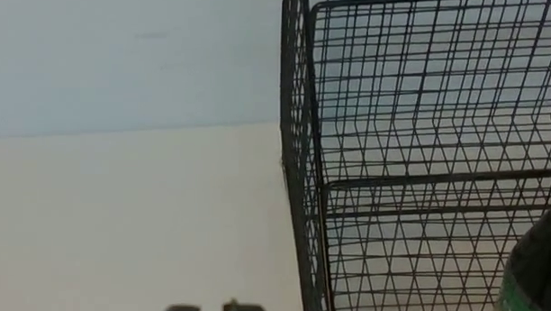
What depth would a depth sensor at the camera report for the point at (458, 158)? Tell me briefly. Approximately 23.3 inches.
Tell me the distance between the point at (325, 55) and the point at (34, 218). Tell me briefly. ~9.0 inches
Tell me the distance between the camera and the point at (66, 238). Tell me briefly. Approximately 20.8 inches.
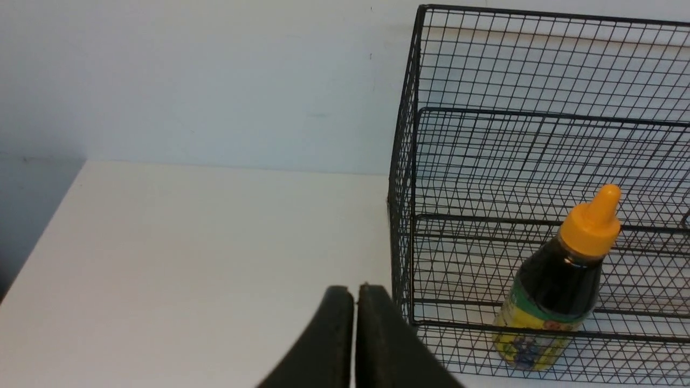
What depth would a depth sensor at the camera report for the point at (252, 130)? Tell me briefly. Approximately 22.1 inches.
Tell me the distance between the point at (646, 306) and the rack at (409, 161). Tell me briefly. ~11.9 inches
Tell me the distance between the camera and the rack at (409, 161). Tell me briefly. Approximately 15.6 inches.
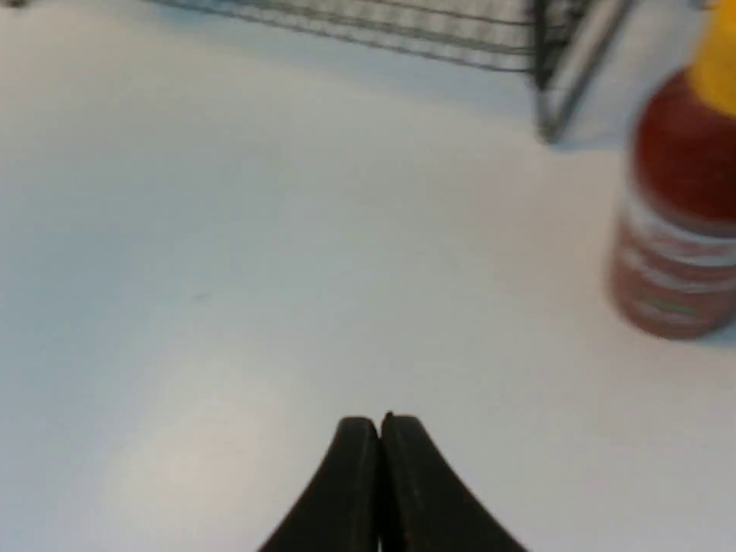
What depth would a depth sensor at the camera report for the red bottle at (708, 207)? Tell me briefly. Approximately 6.8 inches.
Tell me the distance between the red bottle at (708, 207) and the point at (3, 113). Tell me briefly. ~16.4 inches
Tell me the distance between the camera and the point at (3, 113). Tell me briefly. Approximately 17.1 inches.
